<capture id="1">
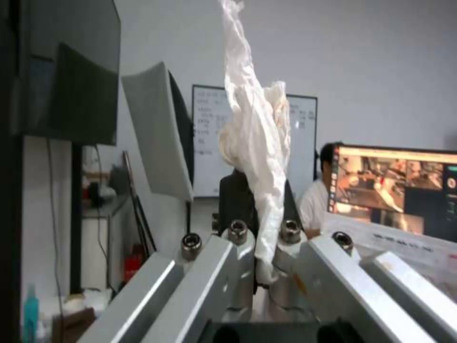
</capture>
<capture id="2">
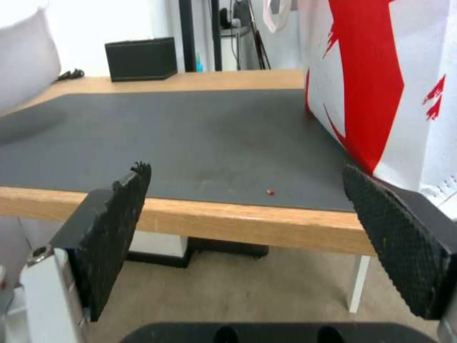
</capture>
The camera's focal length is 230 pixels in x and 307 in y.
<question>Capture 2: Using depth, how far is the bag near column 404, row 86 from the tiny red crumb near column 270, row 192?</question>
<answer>I get 0.14 metres.</answer>
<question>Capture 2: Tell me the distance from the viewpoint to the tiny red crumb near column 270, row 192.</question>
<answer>Close to 0.26 metres.</answer>
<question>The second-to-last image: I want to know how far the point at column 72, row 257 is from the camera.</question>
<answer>Looks like 1.22 metres.</answer>
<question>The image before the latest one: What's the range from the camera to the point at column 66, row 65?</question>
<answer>About 0.78 metres from the camera.</answer>
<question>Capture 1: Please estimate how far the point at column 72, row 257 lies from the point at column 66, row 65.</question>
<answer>roughly 0.80 metres</answer>
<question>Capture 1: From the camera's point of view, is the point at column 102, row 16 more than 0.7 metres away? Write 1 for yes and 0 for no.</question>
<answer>1</answer>
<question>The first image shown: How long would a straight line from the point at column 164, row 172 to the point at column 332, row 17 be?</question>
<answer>2.93 metres or so.</answer>
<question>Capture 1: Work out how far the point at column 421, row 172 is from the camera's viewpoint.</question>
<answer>About 1.10 metres.</answer>
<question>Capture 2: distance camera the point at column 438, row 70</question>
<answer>It's roughly 0.17 metres from the lens.</answer>
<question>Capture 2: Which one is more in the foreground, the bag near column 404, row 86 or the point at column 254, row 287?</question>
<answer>That would be the bag near column 404, row 86.</answer>
